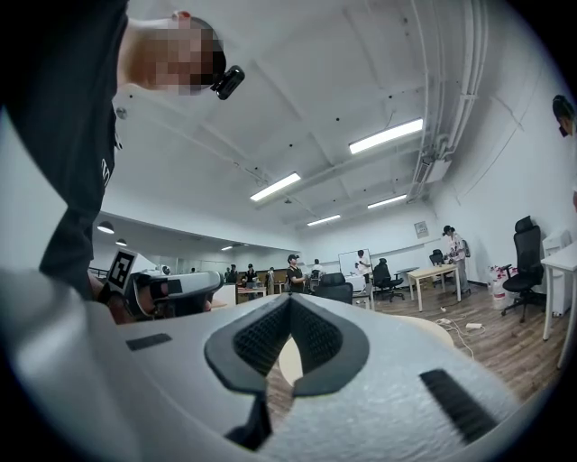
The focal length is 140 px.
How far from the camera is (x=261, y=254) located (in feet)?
22.740

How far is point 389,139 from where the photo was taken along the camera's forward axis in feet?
5.180

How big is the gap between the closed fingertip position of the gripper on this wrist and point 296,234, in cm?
617.8

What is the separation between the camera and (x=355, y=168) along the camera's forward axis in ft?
9.761

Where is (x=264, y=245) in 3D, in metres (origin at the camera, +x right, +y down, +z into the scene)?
(-0.858, 0.624, 4.646)

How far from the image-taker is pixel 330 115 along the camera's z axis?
2.059 m

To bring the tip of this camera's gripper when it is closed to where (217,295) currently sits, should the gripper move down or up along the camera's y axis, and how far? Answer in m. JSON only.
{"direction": "down", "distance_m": 1.602}

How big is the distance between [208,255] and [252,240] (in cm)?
306.0

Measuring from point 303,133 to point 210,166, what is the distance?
7.601ft

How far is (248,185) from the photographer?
12.516 feet

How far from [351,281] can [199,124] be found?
13.373ft

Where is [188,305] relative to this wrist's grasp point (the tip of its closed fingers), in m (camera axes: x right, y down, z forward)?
(-0.148, 0.067, 0.058)

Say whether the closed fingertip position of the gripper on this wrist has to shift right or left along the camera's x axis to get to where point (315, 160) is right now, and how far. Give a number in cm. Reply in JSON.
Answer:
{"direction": "right", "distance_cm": 64.8}

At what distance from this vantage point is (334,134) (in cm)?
245.6

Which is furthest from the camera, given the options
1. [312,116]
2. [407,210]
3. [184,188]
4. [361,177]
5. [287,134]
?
[407,210]

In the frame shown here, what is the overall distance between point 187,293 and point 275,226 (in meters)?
5.165

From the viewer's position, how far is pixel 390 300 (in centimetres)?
305.8

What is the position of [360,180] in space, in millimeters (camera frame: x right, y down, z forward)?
(2168, -1440, 3761)

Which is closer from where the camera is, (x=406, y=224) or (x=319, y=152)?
(x=319, y=152)

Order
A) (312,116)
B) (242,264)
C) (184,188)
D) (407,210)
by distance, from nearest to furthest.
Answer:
(312,116) < (184,188) < (407,210) < (242,264)

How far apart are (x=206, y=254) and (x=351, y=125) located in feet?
22.948

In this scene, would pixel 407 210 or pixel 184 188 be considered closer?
pixel 184 188

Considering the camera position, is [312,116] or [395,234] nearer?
[312,116]

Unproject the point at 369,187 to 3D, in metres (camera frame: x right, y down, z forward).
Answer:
(2.656, -1.354, 4.039)

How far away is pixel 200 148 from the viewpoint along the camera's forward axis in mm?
2389

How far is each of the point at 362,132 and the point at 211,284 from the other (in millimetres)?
3457

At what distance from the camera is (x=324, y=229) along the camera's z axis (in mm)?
5988
